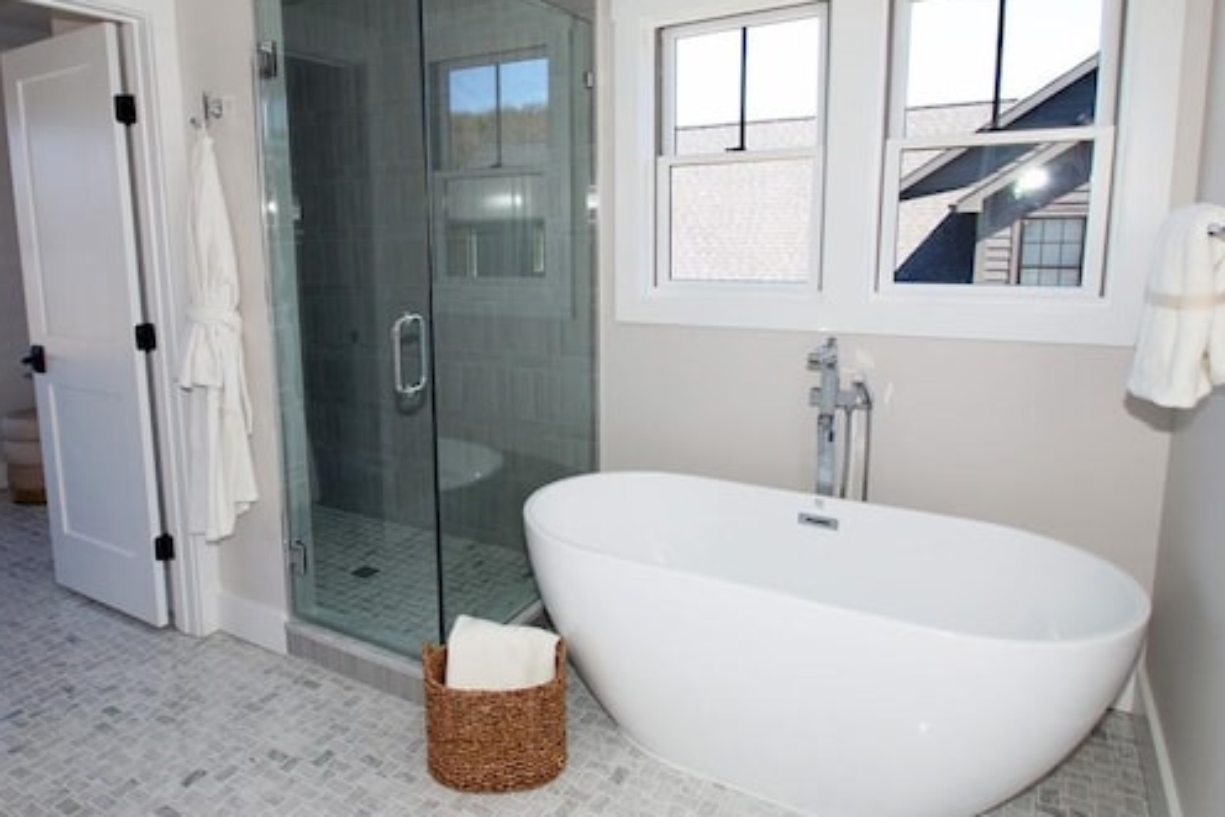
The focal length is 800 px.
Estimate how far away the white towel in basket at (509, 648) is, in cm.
212.5
